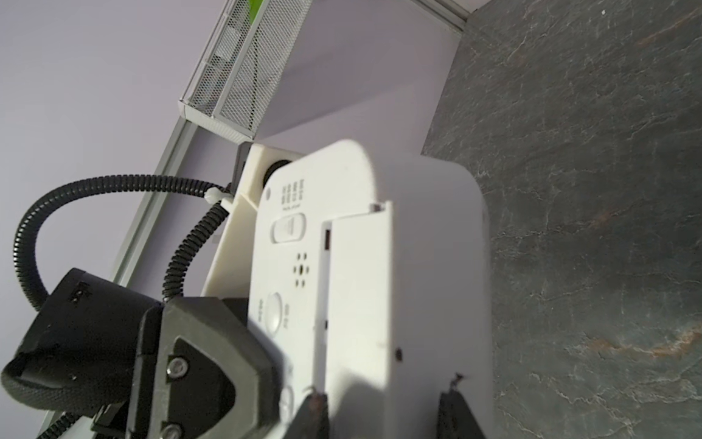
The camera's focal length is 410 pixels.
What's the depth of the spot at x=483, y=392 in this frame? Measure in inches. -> 4 in
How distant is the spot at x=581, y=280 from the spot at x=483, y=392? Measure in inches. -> 12 in
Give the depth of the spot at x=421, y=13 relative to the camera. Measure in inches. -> 30 in
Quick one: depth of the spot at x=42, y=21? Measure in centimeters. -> 62 cm
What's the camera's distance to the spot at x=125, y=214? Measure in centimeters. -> 65 cm
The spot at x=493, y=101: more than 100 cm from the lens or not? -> Nope
